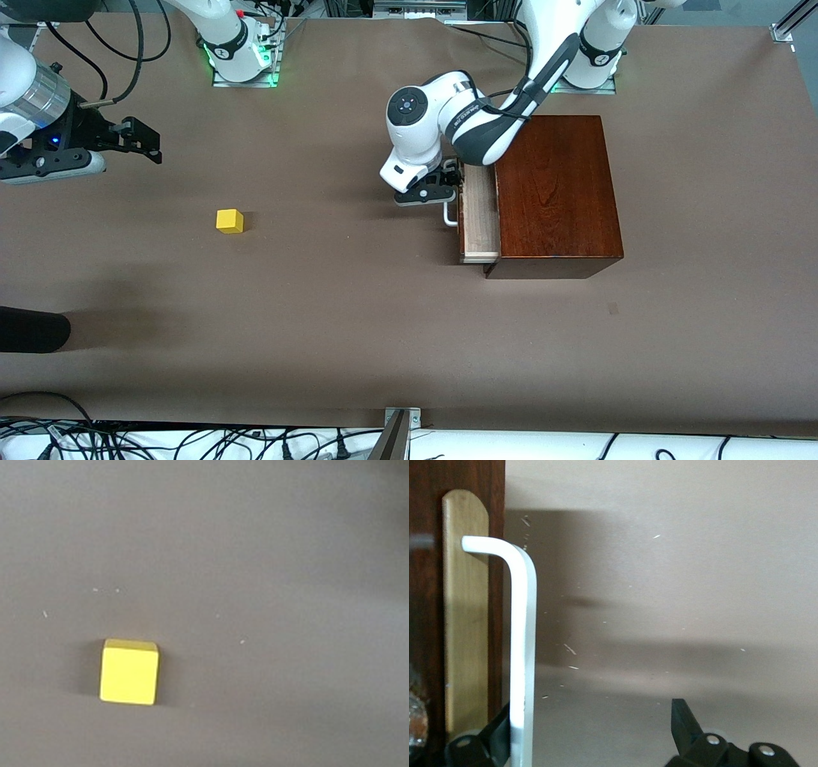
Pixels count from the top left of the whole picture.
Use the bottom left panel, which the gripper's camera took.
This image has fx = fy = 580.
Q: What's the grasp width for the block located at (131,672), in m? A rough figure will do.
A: 0.05 m
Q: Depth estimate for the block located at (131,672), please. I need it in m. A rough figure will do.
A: 0.53 m
